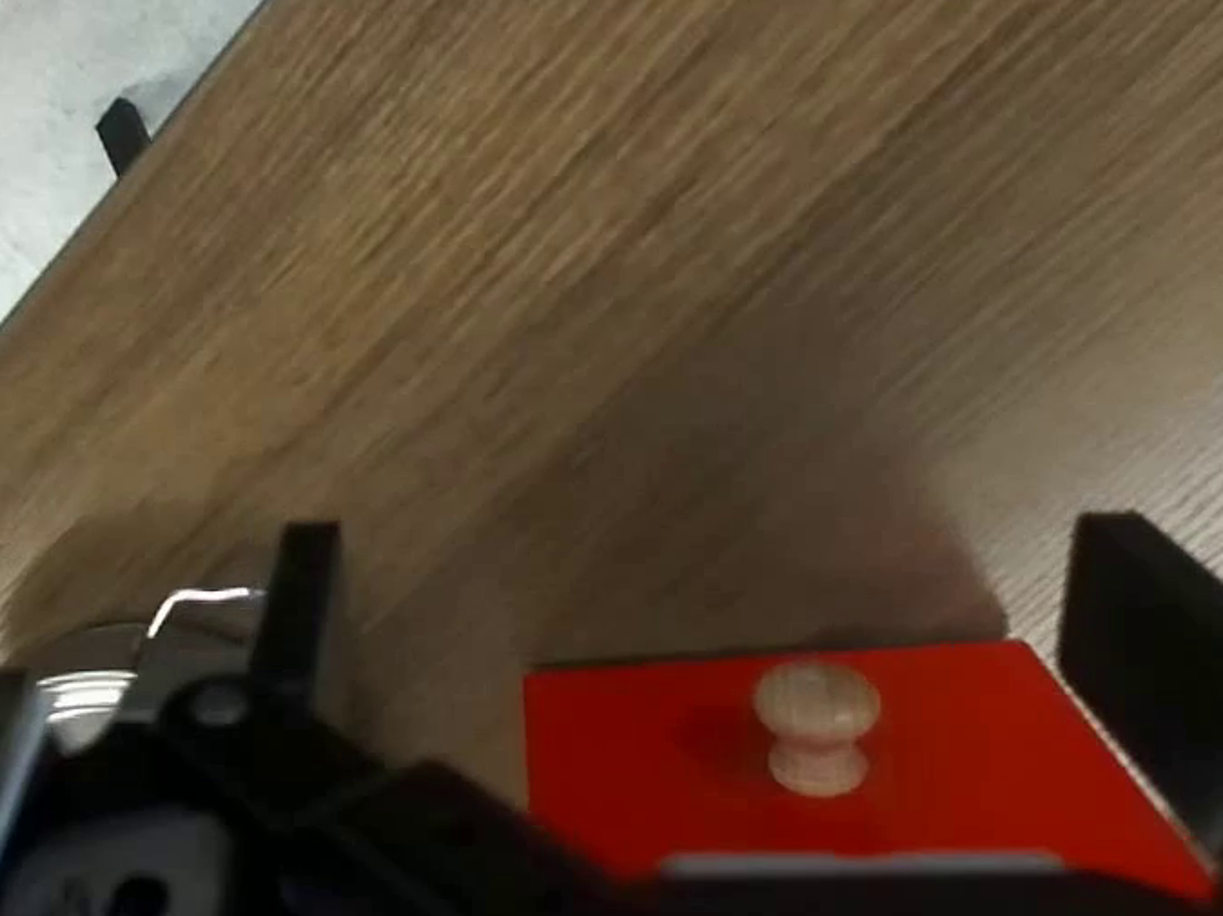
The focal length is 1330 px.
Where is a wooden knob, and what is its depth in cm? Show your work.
Position in the image: (813, 697)
Opposite edges: (757, 716), (859, 737)
Size in the image = √((859 − 757)² + (737 − 716)²) = 104 px
True size ≈ 2.2 cm
Depth = focal length × true size / size in the image = 1330 × 2.2 / 104 = 28.1 cm
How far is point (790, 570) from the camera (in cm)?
30.7
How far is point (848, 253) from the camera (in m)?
0.277
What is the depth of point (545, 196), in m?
0.274
